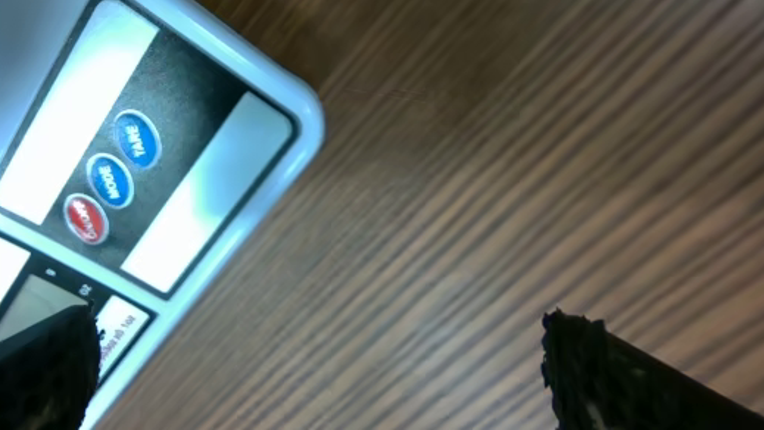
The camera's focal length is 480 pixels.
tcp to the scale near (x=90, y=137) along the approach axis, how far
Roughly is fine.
4 cm
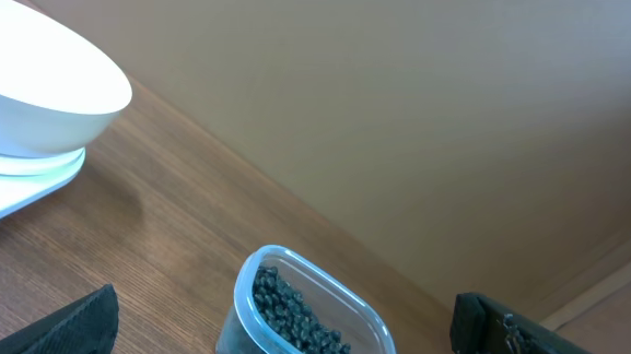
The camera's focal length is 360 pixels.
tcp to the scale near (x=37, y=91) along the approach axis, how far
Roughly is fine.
27 cm
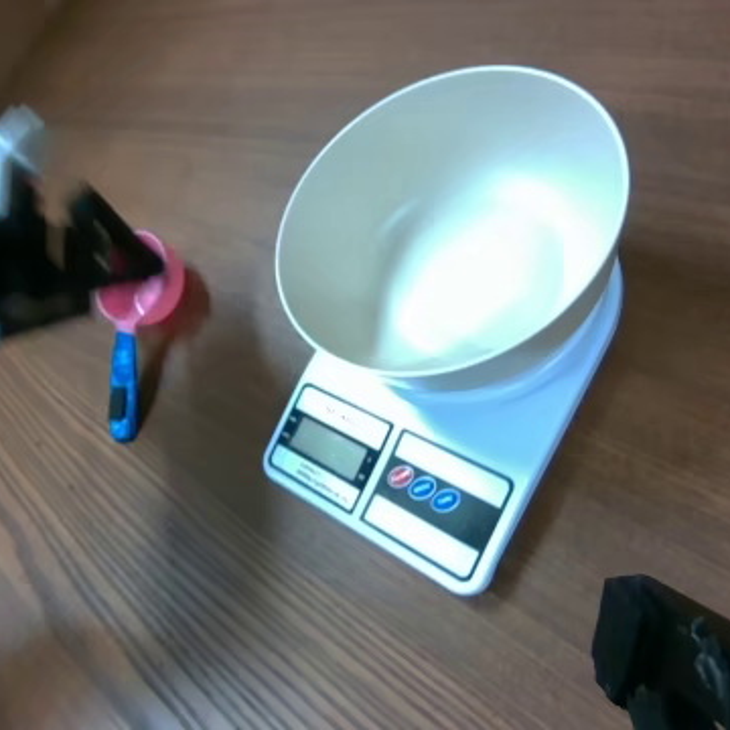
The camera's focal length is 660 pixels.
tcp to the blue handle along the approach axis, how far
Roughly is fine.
39 cm
